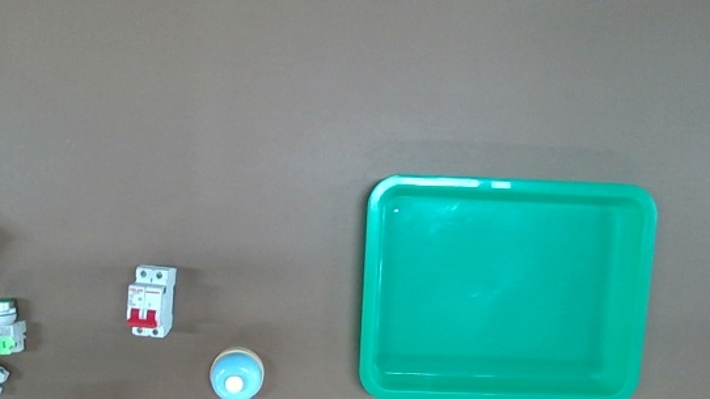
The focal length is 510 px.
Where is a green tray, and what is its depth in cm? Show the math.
Location: (506, 288)
Edges: (364, 286), (648, 298)
Size in pixels = sqrt((648 - 364)^2 + (298 - 286)^2) = 284 px
True size ≈ 33.4 cm
Depth = focal length * true size / size in pixels = 510 * 33.4 / 284 = 60.0 cm
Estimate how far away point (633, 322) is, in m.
0.595
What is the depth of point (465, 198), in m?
0.596
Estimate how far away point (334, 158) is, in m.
0.594
